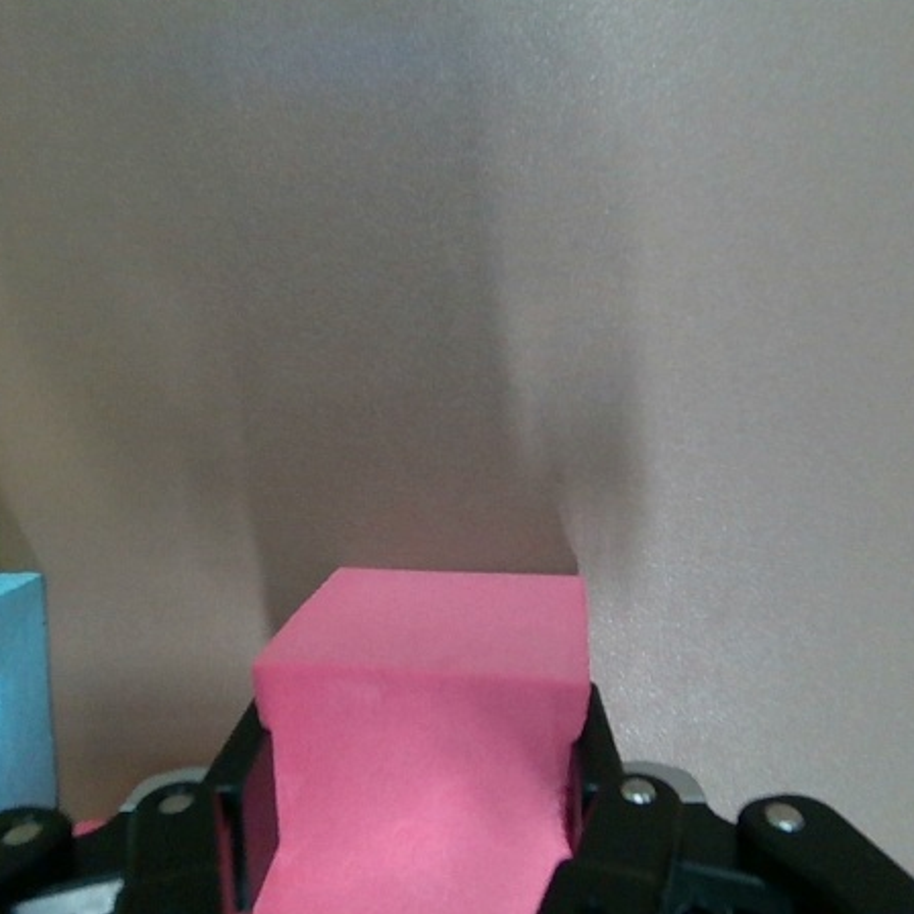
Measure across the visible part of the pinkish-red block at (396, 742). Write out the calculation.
True size ≈ 5.3 cm
Edge pixels: (269, 742), (573, 744)
Apparent size = √((573 − 269)² + (744 − 742)²) = 304 px
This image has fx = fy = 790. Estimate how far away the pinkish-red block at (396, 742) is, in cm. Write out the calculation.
Distance = focal length × true size ÷ apparent size = 790 × 5.3 ÷ 304 = 13.8 cm
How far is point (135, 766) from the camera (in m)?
0.200
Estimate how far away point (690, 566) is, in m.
0.191
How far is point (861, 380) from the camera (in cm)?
18.5
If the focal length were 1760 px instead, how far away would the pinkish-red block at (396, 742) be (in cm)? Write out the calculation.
Distance = focal length × true size ÷ apparent size = 1760 × 5.3 ÷ 304 = 30.7 cm
